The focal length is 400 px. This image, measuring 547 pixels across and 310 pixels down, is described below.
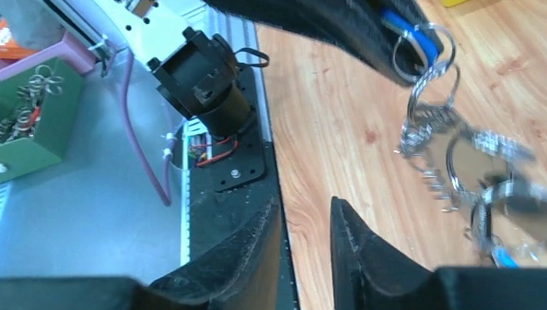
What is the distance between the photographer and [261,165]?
478 millimetres

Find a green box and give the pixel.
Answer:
(11, 125)

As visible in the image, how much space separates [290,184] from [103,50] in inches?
19.94

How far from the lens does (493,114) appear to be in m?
0.391

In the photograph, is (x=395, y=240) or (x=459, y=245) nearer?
(x=459, y=245)

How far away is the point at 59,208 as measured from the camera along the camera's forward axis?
0.610 metres

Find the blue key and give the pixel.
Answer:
(402, 25)

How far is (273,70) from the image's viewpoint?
57.2cm

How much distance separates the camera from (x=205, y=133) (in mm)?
559

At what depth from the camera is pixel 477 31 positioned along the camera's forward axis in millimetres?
453

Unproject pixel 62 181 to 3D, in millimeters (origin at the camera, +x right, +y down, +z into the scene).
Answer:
(-328, 41, 642)

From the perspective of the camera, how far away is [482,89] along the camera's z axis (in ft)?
1.351

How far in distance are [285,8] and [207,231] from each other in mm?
372

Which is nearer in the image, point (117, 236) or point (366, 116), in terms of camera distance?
point (366, 116)

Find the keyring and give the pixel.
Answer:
[518, 212]

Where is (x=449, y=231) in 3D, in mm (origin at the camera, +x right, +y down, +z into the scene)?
(163, 70, 352)

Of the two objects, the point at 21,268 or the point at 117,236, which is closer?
the point at 117,236

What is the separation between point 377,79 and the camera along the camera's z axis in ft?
1.578

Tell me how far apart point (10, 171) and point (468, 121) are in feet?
2.296

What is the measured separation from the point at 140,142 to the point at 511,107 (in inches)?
19.50
